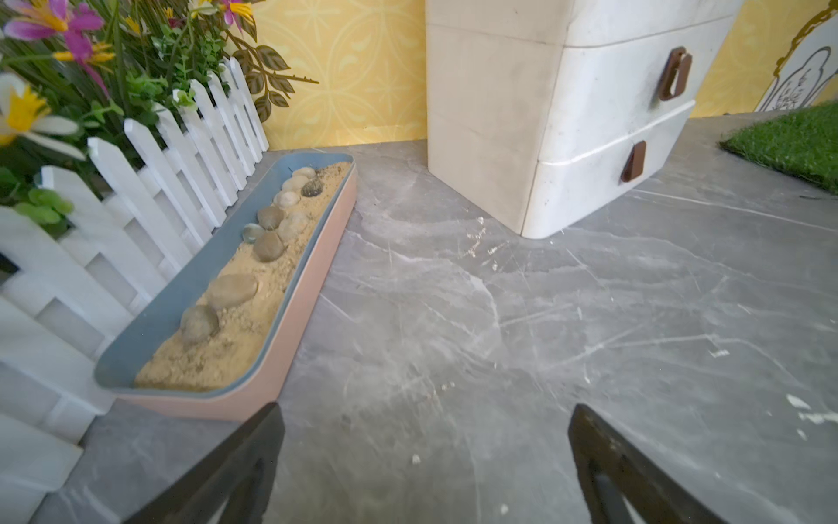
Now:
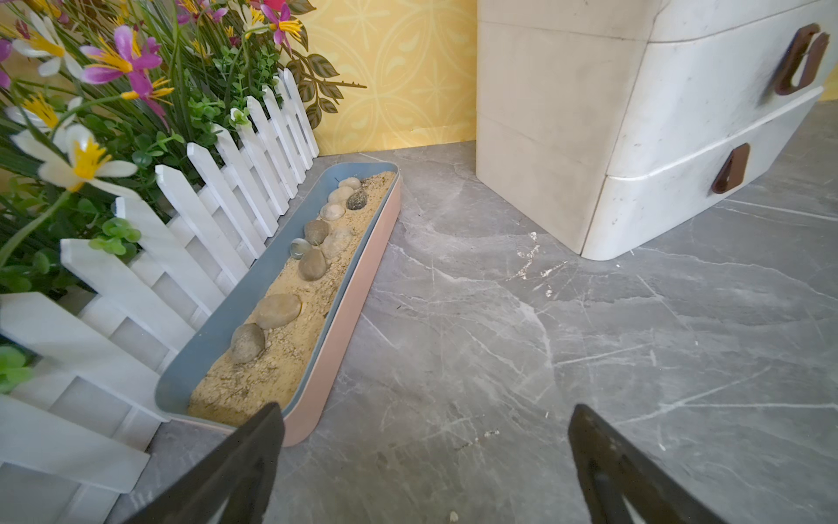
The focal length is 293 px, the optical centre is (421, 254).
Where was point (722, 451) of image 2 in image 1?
[631, 377]
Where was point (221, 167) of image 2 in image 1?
[163, 148]
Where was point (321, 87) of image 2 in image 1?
[270, 79]
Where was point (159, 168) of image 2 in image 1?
[92, 141]
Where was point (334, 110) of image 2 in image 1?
[285, 104]
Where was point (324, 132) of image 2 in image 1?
[274, 127]
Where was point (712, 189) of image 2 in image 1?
[621, 178]
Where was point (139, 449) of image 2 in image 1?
[70, 443]
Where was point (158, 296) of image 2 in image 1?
[92, 277]
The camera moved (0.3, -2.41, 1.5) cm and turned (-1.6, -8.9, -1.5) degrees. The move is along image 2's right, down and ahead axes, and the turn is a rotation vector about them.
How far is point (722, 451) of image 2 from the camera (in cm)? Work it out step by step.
In image 1: (631, 377)
Lens distortion: small, but non-square pixels can throw off triangulation
Depth by eye ≈ 15.8 cm
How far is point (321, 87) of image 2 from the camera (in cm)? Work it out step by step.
In image 1: (270, 79)
Lens distortion: small, but non-square pixels can throw off triangulation
Depth by eye ≈ 44.1 cm
